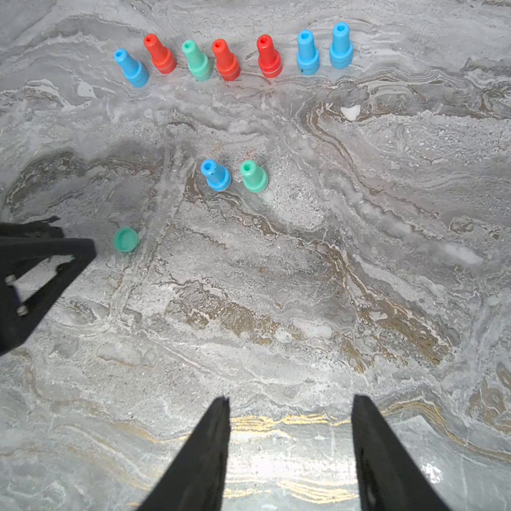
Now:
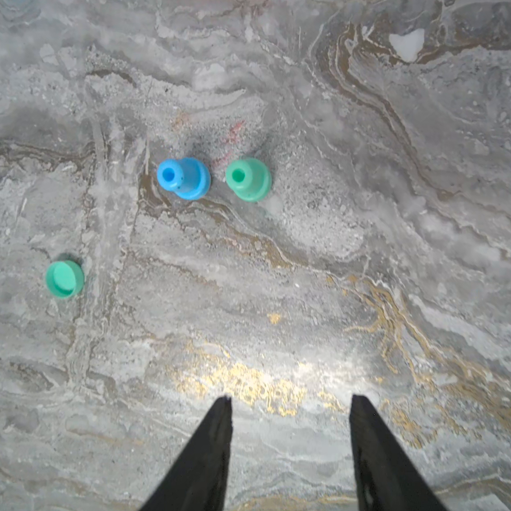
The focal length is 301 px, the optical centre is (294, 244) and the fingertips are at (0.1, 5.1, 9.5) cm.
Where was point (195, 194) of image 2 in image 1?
[220, 185]
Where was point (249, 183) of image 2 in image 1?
[253, 173]
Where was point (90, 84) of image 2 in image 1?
[169, 129]
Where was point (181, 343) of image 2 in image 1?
[195, 287]
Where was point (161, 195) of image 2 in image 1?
[199, 189]
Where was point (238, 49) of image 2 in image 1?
[256, 113]
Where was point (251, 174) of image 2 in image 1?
[254, 167]
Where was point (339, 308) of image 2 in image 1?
[305, 263]
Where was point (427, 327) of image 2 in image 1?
[365, 277]
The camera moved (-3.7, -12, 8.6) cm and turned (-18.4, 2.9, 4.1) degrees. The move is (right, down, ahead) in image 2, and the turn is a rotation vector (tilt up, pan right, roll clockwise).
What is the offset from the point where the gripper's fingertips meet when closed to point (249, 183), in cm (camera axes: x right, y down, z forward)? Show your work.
In image 1: (253, 173)
Lens distortion: small
Corrected for the turn = (253, 173) rotated by (18.4, -2.9, -4.1) degrees = (221, 62)
Parallax in y = 62 - 183 = -121 px
Pixels from centre = 62 - 244 = -182 px
Depth = (focal length · move down - pixels from centre · move ahead) / parallax = (301 · (-12) - (-182) · 8.6) / (-121) = (-3612 - (-1565.2)) / (-121) = -2046.8 / (-121) = 16.9 cm
Right of the camera ≈ -2.5 cm
Down from the camera ≈ -3.2 cm
Offset = (right, down, depth) - fingertips = (-2.5, -3.2, 16.9) - (0.1, 5.1, 9.5) = (-2.6, -8.3, 7.4) cm
Between the fingers? no
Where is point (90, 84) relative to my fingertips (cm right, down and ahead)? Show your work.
In image 1: (169, 129)
Lens distortion: small, but non-square pixels can throw off triangulation
Estimated depth ≈ 21.5 cm
Right of the camera ≈ -14.6 cm
Down from the camera ≈ -10.6 cm
Offset = (right, down, depth) - fingertips = (-14.6, -10.6, 21.5) - (0.1, 5.1, 9.5) = (-14.7, -15.7, 12.0) cm
Between the fingers? no
